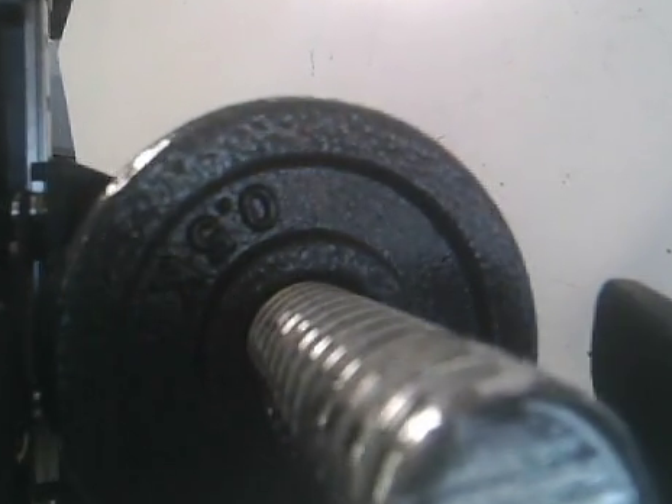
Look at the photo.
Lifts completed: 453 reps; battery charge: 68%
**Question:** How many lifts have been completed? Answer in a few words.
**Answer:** 453 reps

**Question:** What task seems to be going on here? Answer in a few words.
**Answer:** Loading or unloading a dumbbell

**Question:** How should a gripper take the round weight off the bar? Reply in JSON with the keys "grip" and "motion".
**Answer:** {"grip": "hold the outer rim firmly on opposite sides", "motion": "slide it straight along the bar toward the free end without tilting"}

**Question:** The spot at x=536, y=157 — depth? Use cm.
**Answer:** Roughly 22.5 centimetres from the viewpoint.

**Question:** Measure the straight-line distance from the black plate located at x=262, y=184 to the spot at x=540, y=194. Use cm.
**Answer:** 14.3 centimetres or so.

**Question:** How far back from the lens is the spot at x=540, y=194? Use cm.
**Answer:** About 22.2 centimetres from the camera.

**Question:** Need depth of the black plate located at x=262, y=184 from the camera. Use cm.
**Answer:** I'd estimate 9.8 centimetres.

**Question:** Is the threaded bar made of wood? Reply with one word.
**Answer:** No

